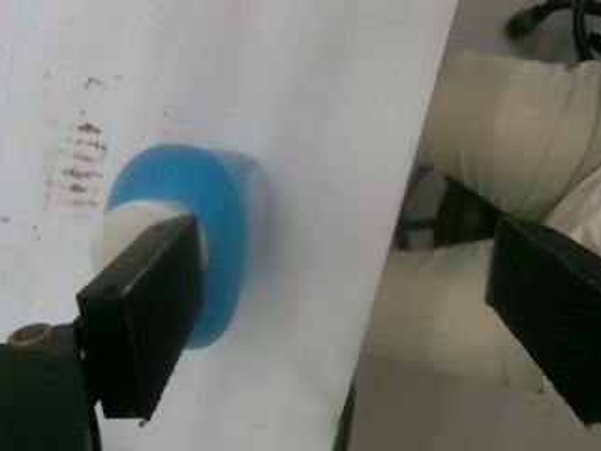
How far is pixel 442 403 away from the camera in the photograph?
3.165ft

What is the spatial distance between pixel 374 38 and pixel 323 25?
3.8 cm

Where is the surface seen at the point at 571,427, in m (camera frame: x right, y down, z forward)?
(0.670, 0.499, 0.987)

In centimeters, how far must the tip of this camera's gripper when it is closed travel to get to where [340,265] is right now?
20.5

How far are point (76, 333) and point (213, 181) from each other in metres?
0.083

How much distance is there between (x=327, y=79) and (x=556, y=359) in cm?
25.6

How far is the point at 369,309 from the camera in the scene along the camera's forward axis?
321mm

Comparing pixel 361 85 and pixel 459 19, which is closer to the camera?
pixel 361 85

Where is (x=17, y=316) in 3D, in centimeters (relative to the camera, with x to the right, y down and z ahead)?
(-21.9, 7.1, 31.7)

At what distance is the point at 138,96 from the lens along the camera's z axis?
0.975 feet

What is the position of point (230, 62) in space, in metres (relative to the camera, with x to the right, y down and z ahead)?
(-0.051, -0.117, 0.295)

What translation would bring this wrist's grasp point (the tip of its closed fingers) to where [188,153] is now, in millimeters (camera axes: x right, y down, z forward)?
(-52, -34, 35)

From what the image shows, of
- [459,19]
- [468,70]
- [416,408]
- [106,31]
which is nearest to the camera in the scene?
[106,31]

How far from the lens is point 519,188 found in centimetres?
45.2

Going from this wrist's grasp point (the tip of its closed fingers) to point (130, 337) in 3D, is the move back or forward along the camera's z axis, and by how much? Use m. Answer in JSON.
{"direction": "back", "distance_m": 0.042}

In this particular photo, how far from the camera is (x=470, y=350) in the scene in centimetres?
44.4

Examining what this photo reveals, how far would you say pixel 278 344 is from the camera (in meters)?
0.323

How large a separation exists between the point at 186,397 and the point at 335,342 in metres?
0.127

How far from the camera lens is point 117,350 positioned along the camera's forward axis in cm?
7.1

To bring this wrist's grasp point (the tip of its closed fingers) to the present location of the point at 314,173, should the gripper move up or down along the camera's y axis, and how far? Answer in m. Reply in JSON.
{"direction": "up", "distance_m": 0.046}

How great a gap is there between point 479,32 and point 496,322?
71.5 centimetres

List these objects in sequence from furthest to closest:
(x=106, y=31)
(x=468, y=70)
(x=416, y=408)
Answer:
(x=416, y=408)
(x=468, y=70)
(x=106, y=31)

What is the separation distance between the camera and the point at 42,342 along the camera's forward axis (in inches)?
2.65

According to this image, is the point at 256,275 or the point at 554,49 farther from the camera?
the point at 554,49

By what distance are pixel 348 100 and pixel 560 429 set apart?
42.99 inches

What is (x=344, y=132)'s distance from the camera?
302 mm

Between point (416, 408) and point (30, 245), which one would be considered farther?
point (416, 408)
